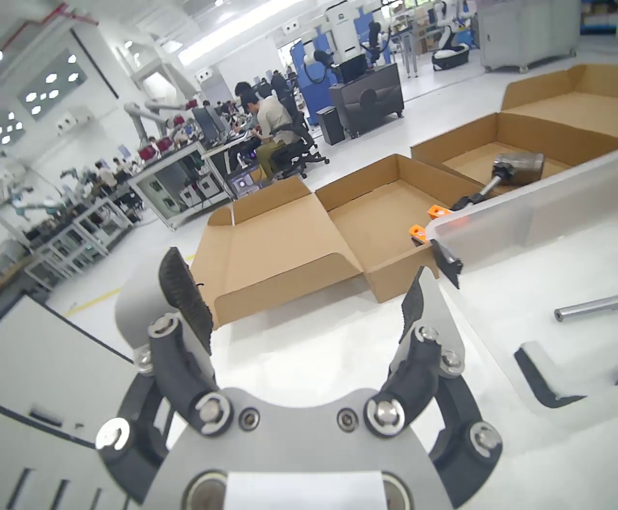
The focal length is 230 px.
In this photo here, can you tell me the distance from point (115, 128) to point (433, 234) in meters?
7.599

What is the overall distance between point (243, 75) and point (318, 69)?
9.803 ft

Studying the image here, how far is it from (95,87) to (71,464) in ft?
23.860

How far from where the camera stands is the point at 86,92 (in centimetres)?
477.5

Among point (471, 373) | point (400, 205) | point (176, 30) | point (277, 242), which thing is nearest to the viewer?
point (471, 373)

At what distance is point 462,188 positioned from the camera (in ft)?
1.199

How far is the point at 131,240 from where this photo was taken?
3964 millimetres

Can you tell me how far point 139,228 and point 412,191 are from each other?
16.853 ft

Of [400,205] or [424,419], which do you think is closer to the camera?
[424,419]

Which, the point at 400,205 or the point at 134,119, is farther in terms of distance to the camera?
the point at 134,119

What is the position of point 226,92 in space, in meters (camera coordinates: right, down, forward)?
(-1.764, -4.054, 5.473)

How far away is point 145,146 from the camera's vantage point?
3196mm

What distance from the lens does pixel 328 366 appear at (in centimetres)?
29.7

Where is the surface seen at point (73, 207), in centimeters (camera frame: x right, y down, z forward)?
(-409.3, -91.1, 396.0)

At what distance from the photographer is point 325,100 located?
3.879m

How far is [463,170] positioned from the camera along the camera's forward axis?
1.551 feet

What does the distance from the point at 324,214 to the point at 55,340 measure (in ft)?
3.515

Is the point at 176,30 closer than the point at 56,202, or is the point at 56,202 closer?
the point at 56,202

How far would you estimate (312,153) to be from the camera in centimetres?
336.3

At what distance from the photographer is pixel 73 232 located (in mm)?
3800

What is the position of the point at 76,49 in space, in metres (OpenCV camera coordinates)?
(-4.741, -4.451, 4.272)

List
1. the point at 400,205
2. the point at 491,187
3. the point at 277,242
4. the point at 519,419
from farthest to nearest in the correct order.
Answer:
the point at 400,205, the point at 277,242, the point at 491,187, the point at 519,419

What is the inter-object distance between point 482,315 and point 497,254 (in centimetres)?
9.2
